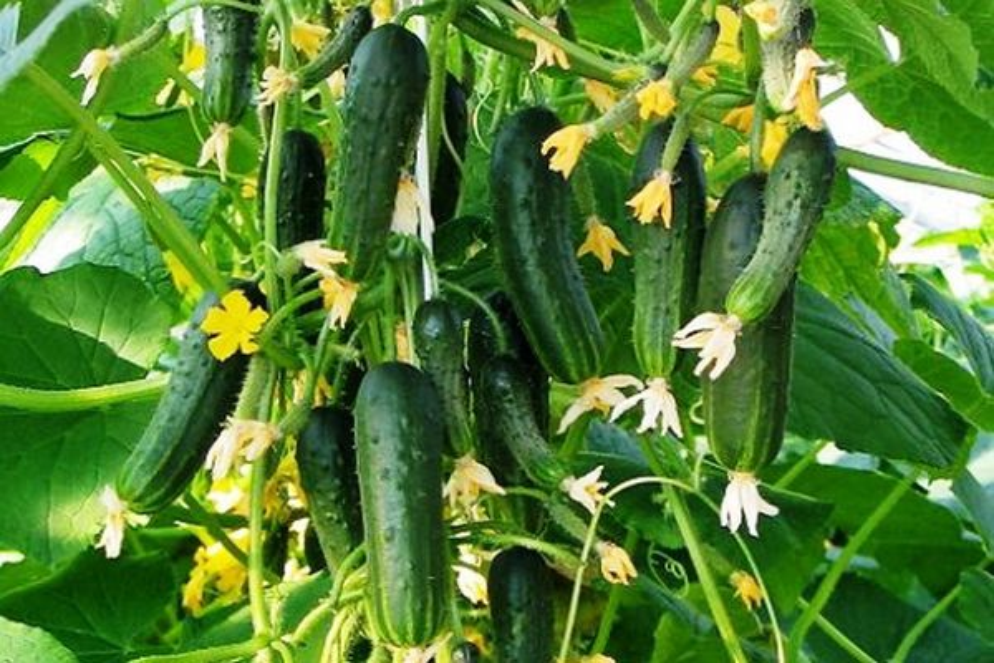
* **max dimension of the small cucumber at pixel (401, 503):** 9.9cm.
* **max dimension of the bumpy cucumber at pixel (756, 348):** 10.1cm.
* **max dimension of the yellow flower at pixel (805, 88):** 2.7cm.
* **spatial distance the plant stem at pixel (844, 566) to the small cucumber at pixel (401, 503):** 44.1cm.
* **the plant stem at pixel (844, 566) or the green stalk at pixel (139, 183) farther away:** The plant stem.
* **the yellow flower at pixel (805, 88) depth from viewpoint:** 93.2cm.
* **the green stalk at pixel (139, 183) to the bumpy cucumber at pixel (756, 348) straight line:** 29.9cm.
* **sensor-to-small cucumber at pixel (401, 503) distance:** 97.1cm.
